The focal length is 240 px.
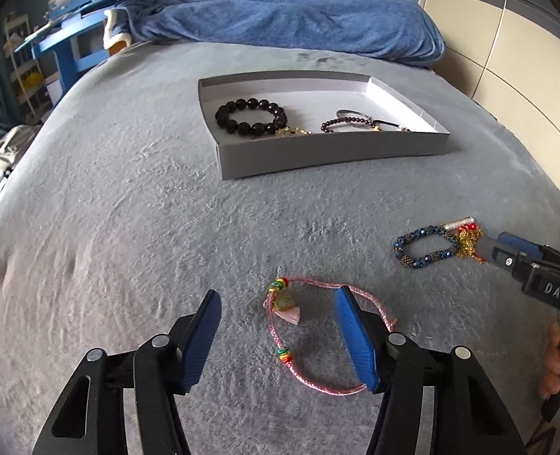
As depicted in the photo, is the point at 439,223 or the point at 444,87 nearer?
the point at 439,223

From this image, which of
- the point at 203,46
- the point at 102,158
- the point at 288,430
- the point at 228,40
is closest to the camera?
the point at 288,430

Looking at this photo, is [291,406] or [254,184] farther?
[254,184]

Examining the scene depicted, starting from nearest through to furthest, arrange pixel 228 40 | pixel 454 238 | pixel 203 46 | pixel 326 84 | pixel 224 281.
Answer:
pixel 224 281
pixel 454 238
pixel 326 84
pixel 203 46
pixel 228 40

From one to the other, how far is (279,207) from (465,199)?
0.221 metres

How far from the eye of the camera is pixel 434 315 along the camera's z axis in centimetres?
13.3

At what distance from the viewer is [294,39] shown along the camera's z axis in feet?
2.201

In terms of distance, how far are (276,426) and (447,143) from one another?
0.414 m

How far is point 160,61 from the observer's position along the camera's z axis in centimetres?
45.8

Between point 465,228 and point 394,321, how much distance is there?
13.4 centimetres

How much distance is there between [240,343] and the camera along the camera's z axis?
11.8 cm

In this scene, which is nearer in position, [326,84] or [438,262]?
[438,262]

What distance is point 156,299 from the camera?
0.128 metres

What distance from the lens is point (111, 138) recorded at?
22.8cm

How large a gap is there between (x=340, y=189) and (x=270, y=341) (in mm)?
135

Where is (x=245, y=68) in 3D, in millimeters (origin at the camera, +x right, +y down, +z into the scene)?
(-68, -319, 399)

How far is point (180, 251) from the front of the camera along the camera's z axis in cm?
15.0

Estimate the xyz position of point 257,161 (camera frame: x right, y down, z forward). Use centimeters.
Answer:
(-1.8, -5.3, 18.5)

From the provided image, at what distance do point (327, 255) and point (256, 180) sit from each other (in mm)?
86

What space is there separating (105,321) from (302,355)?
12.3cm

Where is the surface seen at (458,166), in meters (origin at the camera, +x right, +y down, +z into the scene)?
(0.249, -0.088, 0.259)

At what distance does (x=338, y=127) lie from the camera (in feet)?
0.869

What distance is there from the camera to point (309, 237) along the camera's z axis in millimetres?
166
